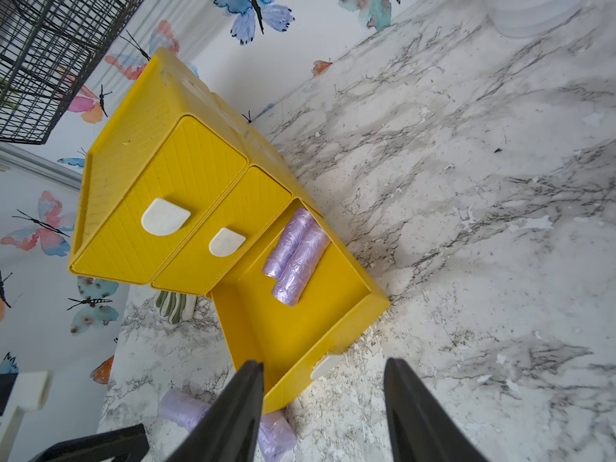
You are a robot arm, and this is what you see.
1. What's the distance from my viewpoint to the spot at pixel x=427, y=250? (Unit: cm)
Maybe 28.4 cm.
2. In this picture, how far from the camera is the spot at pixel x=604, y=228? (Unit: cm)
Somewhere near 20.8 cm.
3. Say the depth of the spot at pixel x=576, y=17. (Unit: cm)
27.0 cm from the camera.
4. Out of the spot at pixel x=19, y=195 and the spot at pixel x=431, y=212, which one is the farther away?
The spot at pixel x=19, y=195, I'd say.
5. Roughly how far is the spot at pixel x=431, y=212 from the spot at pixel x=19, y=195 in the actual scene? (Unit: cm)
Just about 86.5 cm.
6. How far into the scene is the spot at pixel x=394, y=318, counting from the camera? (Unit: cm)
28.2 cm, roughly.
7. If I drew a straight line from the spot at pixel x=576, y=17 to the spot at pixel x=394, y=318, how long would it be? (Unit: cm)
About 36.6 cm.
8. distance camera the spot at pixel x=120, y=308
(Unit: cm)
70.6 cm.
